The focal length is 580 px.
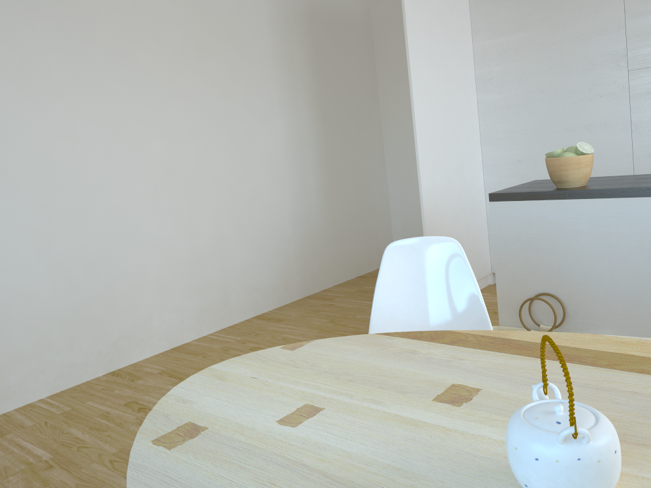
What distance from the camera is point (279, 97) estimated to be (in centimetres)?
477

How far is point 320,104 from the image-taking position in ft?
17.0

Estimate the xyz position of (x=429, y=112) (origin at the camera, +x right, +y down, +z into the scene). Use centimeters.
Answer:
(73, -92, 399)

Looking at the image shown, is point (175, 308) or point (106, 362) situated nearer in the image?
point (106, 362)

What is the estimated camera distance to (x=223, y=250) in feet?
14.3

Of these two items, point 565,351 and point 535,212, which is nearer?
point 565,351

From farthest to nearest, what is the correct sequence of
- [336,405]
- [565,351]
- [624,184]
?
[624,184]
[565,351]
[336,405]

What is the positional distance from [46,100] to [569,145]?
351cm

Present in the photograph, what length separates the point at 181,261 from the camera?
4.08 m

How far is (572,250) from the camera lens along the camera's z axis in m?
2.53

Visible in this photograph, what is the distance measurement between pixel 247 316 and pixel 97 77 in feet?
6.77

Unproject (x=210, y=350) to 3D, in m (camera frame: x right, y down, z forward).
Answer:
(-0.77, 0.71, 3.92)

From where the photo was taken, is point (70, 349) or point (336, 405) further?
point (70, 349)

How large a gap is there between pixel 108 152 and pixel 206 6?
1.38 m

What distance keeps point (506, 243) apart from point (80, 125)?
101 inches

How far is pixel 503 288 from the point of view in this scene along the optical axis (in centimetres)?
278

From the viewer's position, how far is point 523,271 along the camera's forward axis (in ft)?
8.84

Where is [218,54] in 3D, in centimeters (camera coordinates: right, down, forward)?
(-81, -143, 428)

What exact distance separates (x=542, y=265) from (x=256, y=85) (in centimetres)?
283

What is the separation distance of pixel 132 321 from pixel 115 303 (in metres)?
0.17

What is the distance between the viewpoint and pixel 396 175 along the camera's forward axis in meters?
5.90

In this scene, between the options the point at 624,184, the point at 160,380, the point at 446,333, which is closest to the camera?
the point at 446,333

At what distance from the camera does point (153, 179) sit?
390 cm
